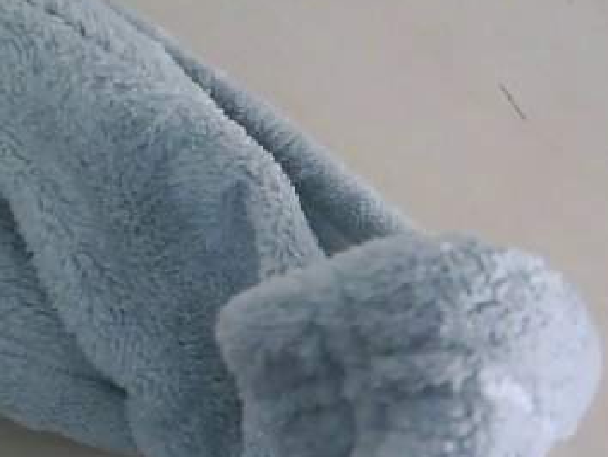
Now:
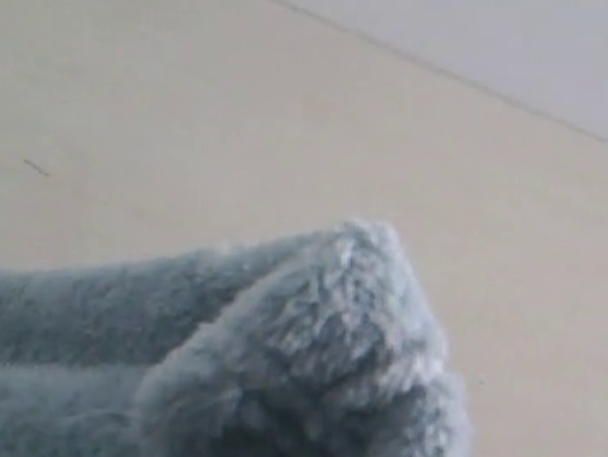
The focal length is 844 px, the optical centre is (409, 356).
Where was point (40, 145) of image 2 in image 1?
[515, 73]
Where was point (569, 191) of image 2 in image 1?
out of view
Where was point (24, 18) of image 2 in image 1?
out of view
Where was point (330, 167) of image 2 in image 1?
out of view
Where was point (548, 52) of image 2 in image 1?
out of view
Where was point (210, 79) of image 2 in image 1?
out of view
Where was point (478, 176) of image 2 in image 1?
out of view
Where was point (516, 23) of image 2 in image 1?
out of view
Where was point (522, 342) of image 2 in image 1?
out of view
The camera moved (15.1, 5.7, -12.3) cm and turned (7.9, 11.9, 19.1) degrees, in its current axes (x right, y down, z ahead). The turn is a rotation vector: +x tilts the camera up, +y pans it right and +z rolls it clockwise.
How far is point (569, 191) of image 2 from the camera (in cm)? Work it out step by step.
Same point in image 1: out of view, so can't triangulate
Depth by eye: about 66.5 cm
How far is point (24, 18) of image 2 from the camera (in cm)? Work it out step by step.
Same point in image 1: out of view, so can't triangulate
Depth by eye: about 54.1 cm
